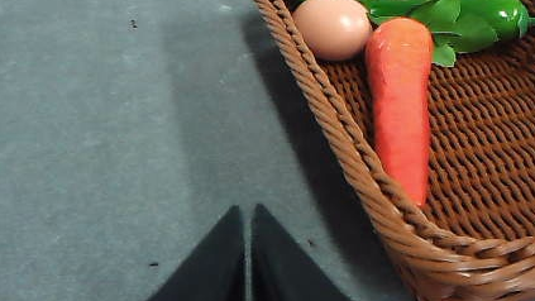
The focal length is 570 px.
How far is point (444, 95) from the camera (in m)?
0.36
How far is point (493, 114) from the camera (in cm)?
33.9
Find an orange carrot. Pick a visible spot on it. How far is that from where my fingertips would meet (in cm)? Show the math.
Where the fingertips would meet: pixel (253, 220), depth ≈ 12.3 cm
Orange carrot: pixel (402, 105), depth ≈ 29.7 cm
Forward = object depth - fingertip depth = 29.7 - 12.3 = 17.4 cm
Right of the fingertips ≈ 7.9 cm
Down from the fingertips ≈ -1.8 cm
Total distance = sqrt(forward^2 + right^2 + down^2) = sqrt(17.4^2 + 7.9^2 + (-1.8)^2) = 19.2 cm
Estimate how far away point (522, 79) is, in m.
0.37
